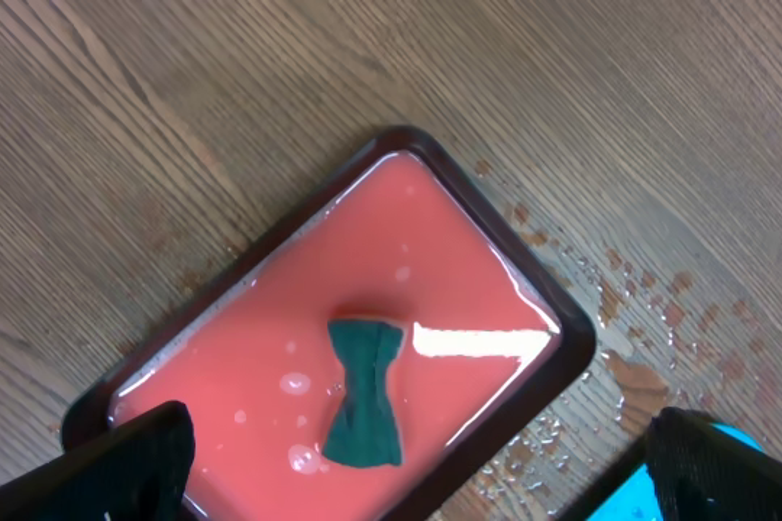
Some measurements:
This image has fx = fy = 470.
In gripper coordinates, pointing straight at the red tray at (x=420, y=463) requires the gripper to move down.
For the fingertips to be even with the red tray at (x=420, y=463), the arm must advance 14.8 cm.
